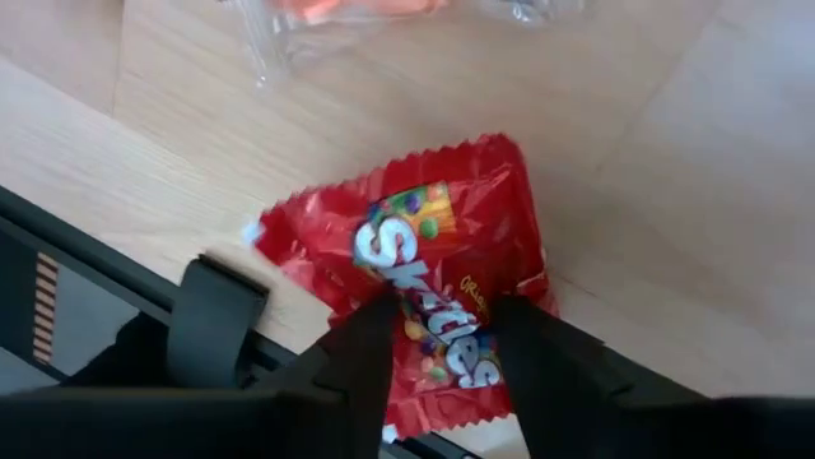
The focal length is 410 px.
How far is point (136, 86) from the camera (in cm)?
12.7
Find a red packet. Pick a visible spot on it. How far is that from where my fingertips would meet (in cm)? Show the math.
Where the fingertips would meet: at (448, 303), depth ≈ 10.9 cm
Red packet: at (425, 225), depth ≈ 9.3 cm
Forward = object depth − fingertip depth = 9.3 − 10.9 = -1.6 cm
Right of the fingertips ≈ -0.7 cm
Down from the fingertips ≈ -2.0 cm
Straight-line distance = √(forward² + right² + down²) = √((-1.6)² + (-0.7)² + (-2.0)²) = 2.7 cm
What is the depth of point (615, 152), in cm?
10.6
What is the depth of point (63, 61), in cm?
12.9
